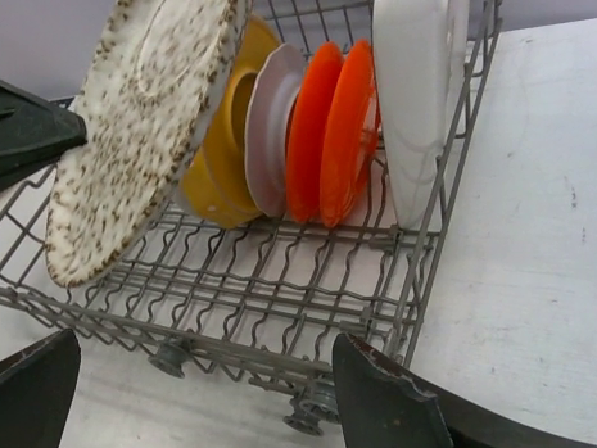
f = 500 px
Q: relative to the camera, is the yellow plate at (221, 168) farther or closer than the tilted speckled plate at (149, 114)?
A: farther
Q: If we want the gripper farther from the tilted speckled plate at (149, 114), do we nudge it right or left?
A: right
